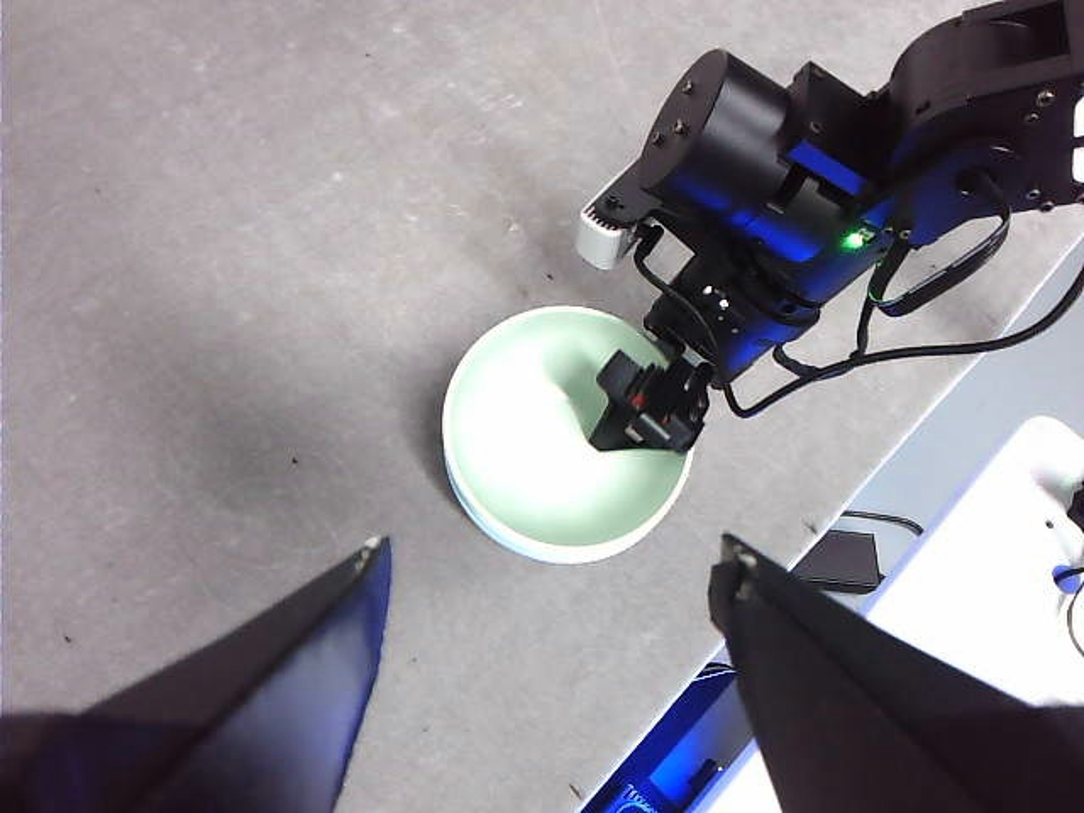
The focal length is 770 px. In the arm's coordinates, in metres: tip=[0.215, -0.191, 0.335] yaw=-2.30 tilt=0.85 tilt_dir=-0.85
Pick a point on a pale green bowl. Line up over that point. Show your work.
Pale green bowl: pixel (525, 402)
Going straight down, the gripper lands at: (476, 736)
Error right in the picture: about 0.019 m
Error up in the picture: about 0.182 m
Picture right, in the arm's axes = (cos(yaw), sin(yaw)) = (cos(-2.30), sin(-2.30)) = (-0.666, -0.746)
Picture up, in the arm's axes = (-sin(yaw), cos(yaw)) = (0.746, -0.666)
Move = error right * picture right + error up * picture up = 0.019 * (-0.666, -0.746) + 0.182 * (0.746, -0.666) = (0.123, -0.135) m
Target = tip + move = (0.215, -0.191) + (0.123, -0.135) = (0.338, -0.326) m
Distance to move = sqrt(0.123^2 + (-0.135)^2) = 0.183 m
Lined up to begin with (within 0.02 m)? 0.183 >= 0.02, so no
